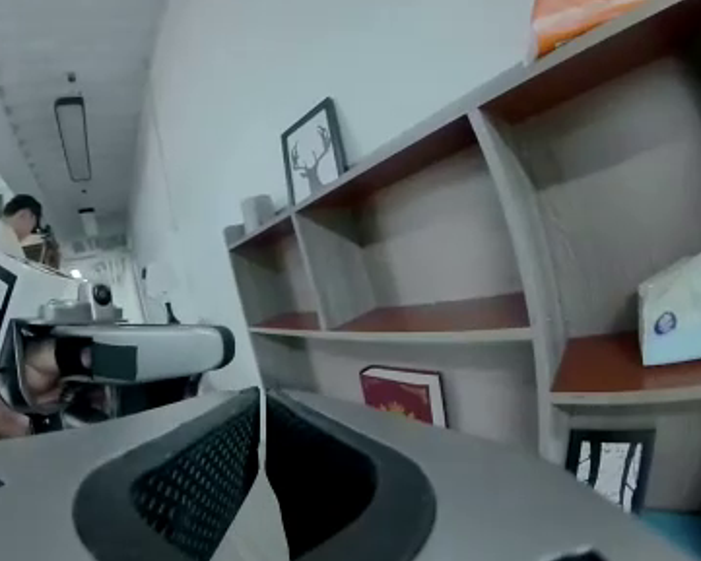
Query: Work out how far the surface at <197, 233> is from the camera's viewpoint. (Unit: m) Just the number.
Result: 1.204
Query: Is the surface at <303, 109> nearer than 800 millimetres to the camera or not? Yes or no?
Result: yes
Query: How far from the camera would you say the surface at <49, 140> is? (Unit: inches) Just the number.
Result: 59.3
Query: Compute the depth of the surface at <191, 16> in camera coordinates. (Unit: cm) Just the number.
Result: 84.3
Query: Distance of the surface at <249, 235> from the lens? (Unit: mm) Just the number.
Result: 591
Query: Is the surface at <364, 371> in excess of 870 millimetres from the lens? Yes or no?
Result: no
